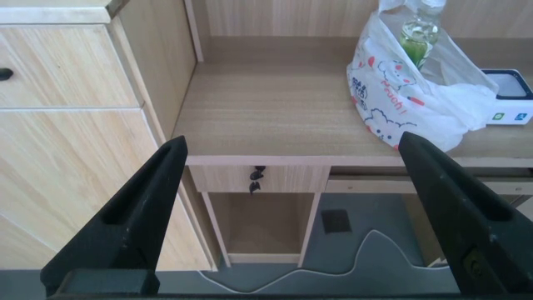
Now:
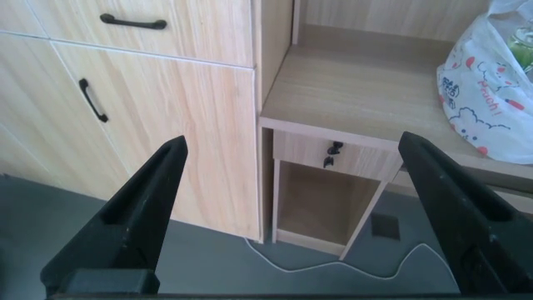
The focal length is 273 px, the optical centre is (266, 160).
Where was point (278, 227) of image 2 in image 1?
[228, 251]
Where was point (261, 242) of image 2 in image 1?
[214, 270]
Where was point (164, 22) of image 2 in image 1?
[9, 71]
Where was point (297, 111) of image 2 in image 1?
[209, 140]
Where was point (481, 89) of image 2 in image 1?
[385, 89]
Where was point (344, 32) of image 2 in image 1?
[251, 40]
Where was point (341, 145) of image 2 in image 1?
[264, 168]
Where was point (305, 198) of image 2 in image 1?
[252, 214]
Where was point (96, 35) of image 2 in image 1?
out of view
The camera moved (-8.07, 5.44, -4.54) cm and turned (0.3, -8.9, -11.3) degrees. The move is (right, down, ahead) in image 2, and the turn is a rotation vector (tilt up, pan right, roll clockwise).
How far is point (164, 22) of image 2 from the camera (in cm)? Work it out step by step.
In image 1: (9, 71)
Lens distortion: small
Without the rotation = (9, 71) rotated by (-0.3, 8.9, 11.3) degrees = (98, 43)
Shift in x = 98 − 164 = -66 px
Pixels from centre = 98 − 266 = -168 px
Depth = (focal length × move right − pixels from centre × move ahead) ÷ shift = (273 × (-8.07) − (-168) × (-4.54)) ÷ (-66) = (-2203.11 − 762.72) ÷ (-66) = -2965.83 ÷ (-66) = 44.9 cm
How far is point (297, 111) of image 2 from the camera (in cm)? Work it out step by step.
In image 1: (209, 140)
Lens distortion: small
Without the rotation = (209, 140) rotated by (-0.3, 8.9, 11.3) degrees = (257, 135)
Shift in x = 257 − 297 = -40 px
Pixels from centre = 257 − 266 = -9 px
Depth = (focal length × move right − pixels from centre × move ahead) ÷ shift = (273 × (-8.07) − (-9) × (-4.54)) ÷ (-40) = (-2203.11 − 40.86) ÷ (-40) = -2243.97 ÷ (-40) = 56.1 cm
